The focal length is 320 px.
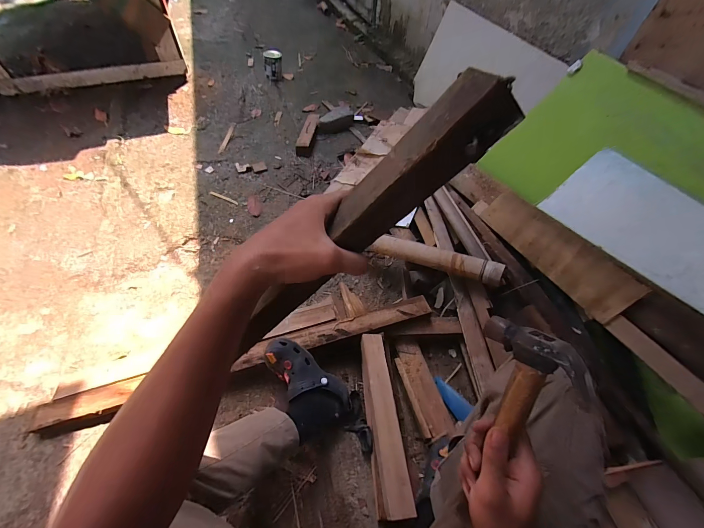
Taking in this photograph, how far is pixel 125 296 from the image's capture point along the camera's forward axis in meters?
1.009

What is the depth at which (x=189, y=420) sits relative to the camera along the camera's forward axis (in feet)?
0.787

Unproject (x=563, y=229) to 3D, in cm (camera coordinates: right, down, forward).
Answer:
(56.1, -9.1, 83.5)

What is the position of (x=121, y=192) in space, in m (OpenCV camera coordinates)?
(-0.950, -0.295, 1.300)

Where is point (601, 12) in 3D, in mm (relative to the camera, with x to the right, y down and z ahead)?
(771, -779, 977)

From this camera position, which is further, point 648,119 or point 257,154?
point 257,154

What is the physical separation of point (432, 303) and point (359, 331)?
27.6 centimetres

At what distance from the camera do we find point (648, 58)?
0.840 metres

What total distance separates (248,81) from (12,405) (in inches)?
73.29

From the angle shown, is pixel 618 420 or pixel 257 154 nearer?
pixel 618 420

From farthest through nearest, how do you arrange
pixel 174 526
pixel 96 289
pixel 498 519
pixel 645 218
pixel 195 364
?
pixel 96 289, pixel 645 218, pixel 174 526, pixel 498 519, pixel 195 364

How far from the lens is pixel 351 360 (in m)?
0.918

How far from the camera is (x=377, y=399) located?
0.757 m

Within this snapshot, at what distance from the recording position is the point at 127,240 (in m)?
1.143

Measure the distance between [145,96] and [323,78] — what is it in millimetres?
1020

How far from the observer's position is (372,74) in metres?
2.008

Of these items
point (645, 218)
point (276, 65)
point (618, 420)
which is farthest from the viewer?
point (276, 65)

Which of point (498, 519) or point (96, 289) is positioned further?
point (96, 289)

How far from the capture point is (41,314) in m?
0.972

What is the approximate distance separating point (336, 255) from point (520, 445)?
259mm

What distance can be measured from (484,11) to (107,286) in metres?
1.819

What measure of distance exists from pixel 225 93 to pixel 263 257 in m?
2.011

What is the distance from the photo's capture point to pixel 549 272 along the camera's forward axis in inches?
33.33
